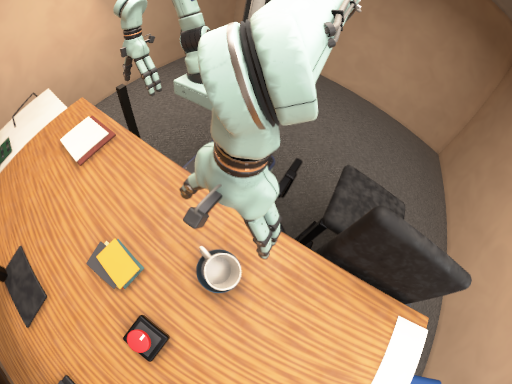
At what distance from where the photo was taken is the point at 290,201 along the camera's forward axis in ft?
5.357

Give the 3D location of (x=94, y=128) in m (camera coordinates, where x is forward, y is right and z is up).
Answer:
(0.715, -0.729, 0.287)

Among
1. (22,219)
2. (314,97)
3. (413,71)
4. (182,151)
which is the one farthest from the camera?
(413,71)

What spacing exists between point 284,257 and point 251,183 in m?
0.452

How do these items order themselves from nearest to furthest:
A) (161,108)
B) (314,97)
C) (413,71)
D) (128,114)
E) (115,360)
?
(314,97) → (115,360) → (128,114) → (161,108) → (413,71)

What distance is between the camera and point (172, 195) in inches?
25.63

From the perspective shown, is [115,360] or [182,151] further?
[182,151]

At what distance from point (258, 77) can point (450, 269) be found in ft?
2.260

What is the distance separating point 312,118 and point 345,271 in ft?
2.066

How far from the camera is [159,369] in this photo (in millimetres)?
371

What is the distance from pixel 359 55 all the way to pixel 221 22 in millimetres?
2414

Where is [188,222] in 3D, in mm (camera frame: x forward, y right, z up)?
(203, -68, -31)

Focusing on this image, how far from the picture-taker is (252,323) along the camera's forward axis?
19.37 inches

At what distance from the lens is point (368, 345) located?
1.578 feet

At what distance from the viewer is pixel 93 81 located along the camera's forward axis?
166.2 cm

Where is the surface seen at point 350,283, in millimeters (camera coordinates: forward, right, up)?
(592, 310, -300)

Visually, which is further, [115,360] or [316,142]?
[316,142]

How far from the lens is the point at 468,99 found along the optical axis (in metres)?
1.761

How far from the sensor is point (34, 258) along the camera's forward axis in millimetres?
410

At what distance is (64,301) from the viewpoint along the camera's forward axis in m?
0.386

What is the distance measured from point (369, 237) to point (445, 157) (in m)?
3.537

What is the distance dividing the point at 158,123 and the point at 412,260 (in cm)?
216.7

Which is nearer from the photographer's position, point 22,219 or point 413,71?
point 22,219
